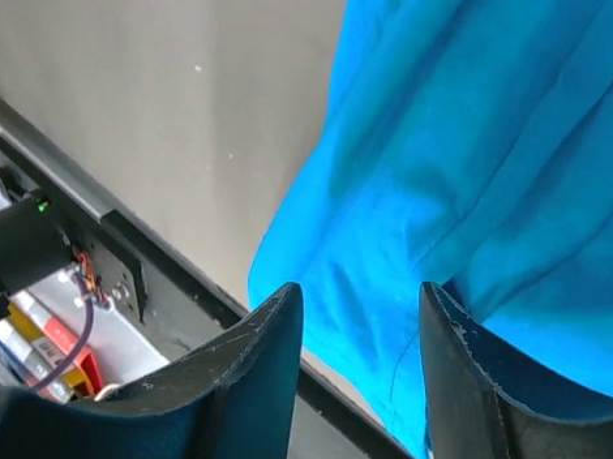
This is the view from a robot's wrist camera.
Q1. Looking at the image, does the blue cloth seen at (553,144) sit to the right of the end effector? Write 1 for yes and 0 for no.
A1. 1

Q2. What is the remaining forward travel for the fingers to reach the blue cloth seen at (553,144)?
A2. 0.020m.

